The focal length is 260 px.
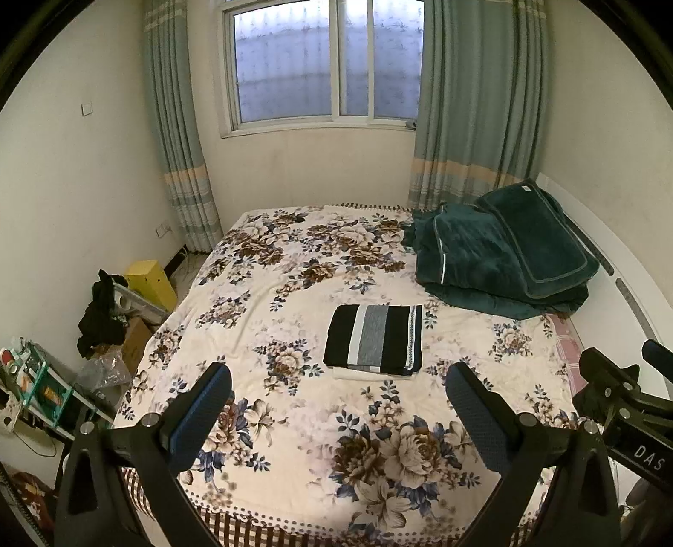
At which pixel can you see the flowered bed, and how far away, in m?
[292, 270], 1.053 m

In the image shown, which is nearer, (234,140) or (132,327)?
(132,327)

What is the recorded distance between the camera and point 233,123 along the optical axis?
142.8 cm

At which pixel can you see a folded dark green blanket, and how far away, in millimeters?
(501, 258), 849 millimeters

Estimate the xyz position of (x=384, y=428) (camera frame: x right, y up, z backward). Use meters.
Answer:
(0.121, -0.387, -0.568)

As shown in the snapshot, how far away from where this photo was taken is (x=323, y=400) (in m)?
0.65

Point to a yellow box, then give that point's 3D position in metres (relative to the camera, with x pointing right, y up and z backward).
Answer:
(148,282), at (-1.049, -0.035, -1.189)

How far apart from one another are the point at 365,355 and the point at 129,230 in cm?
155.1

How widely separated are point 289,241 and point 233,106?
41.43 inches

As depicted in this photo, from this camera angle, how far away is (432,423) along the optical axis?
0.57m

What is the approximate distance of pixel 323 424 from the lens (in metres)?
0.59

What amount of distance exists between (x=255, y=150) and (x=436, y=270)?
1.27 m

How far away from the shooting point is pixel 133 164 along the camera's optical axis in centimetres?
114.2

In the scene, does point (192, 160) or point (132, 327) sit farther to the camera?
point (192, 160)

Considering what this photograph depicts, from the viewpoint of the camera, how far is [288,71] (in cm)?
123.0

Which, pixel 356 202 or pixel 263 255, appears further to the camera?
pixel 356 202

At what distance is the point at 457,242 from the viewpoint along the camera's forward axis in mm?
917

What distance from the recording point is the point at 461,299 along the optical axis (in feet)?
2.91

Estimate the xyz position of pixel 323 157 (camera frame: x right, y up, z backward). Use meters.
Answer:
(-0.075, 0.694, -1.451)

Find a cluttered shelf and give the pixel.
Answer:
[33, 381]

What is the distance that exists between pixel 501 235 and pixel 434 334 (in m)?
0.50
